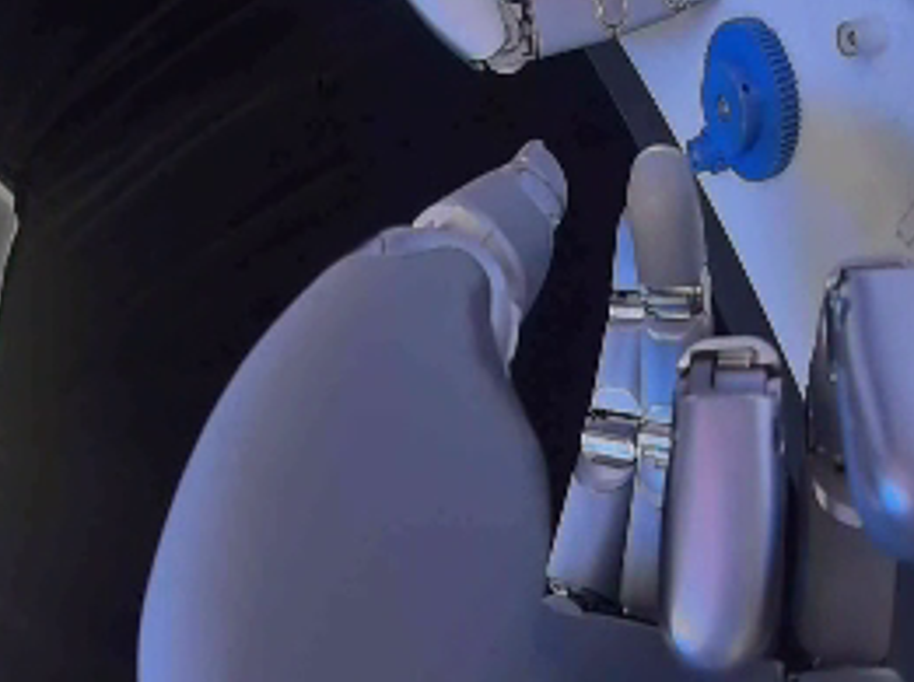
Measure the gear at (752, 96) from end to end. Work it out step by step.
Physical size ≈ 5.8 cm
Edges: (736, 175), (766, 27)
Size in the image = √((766 - 736)² + (175 - 27)²) = 151 px
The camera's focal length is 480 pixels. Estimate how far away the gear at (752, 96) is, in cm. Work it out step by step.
Depth = focal length × physical size / size in the image = 480 × 5.8 / 151 = 18.4 cm
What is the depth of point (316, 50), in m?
0.922
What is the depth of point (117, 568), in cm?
58.6
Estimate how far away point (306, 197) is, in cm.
78.3
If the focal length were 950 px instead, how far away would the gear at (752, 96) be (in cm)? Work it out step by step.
Depth = focal length × physical size / size in the image = 950 × 5.8 / 151 = 36.5 cm
